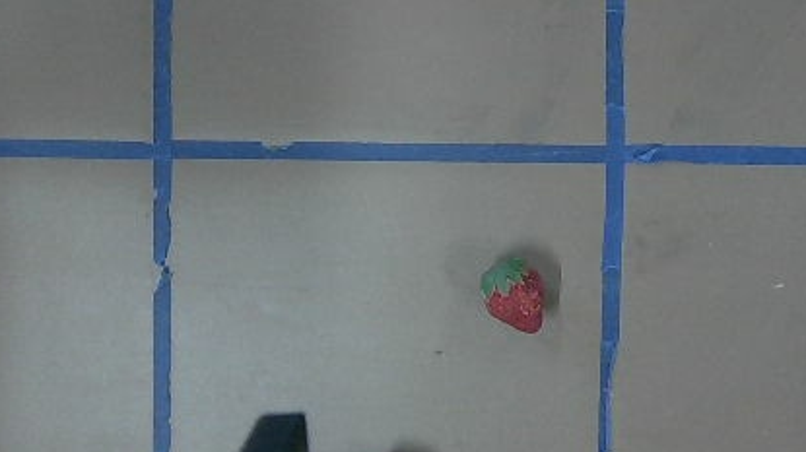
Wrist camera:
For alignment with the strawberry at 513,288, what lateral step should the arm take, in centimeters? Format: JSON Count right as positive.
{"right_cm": -1.3}
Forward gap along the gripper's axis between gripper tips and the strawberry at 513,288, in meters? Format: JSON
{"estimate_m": 0.288}
